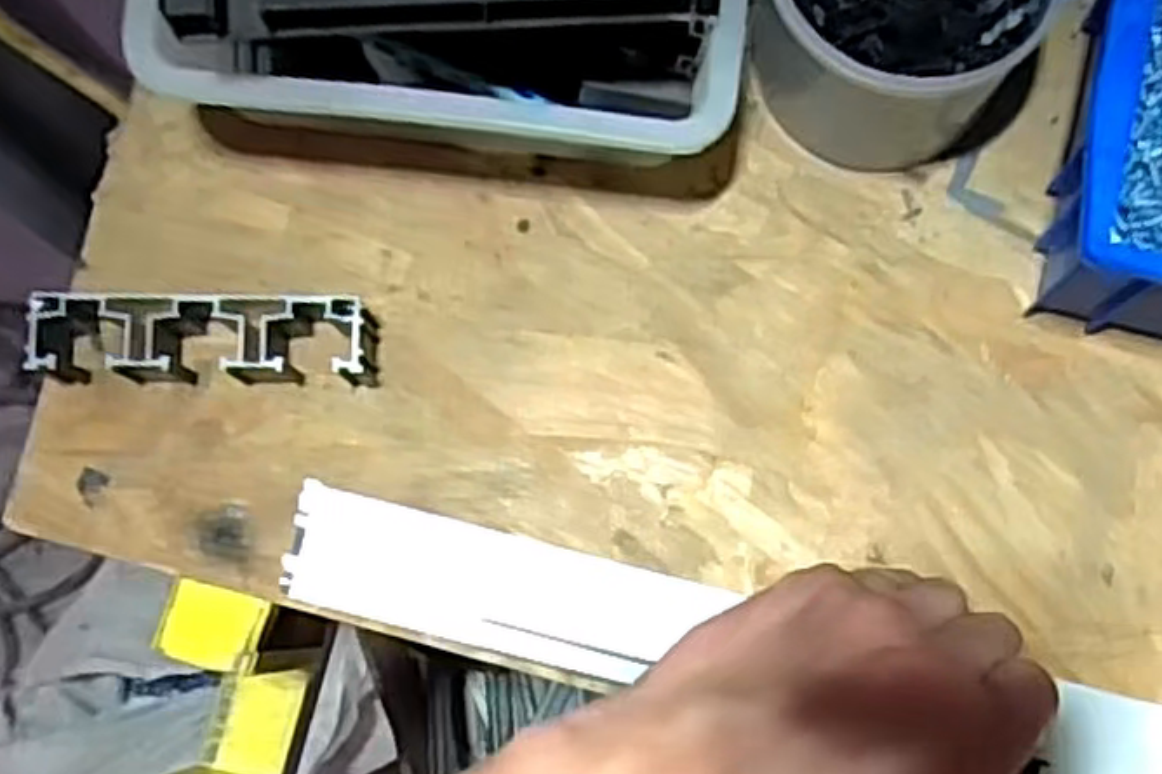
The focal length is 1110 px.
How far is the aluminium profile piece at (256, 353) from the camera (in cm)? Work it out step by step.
Endpoints: (26, 337), (377, 337)
Physical span ≈ 14.7 cm
Apparent span = 377 - 26 = 351 px
Depth = focal length · physical span / apparent span = 1110 · 14.7 / 351 = 46.5 cm
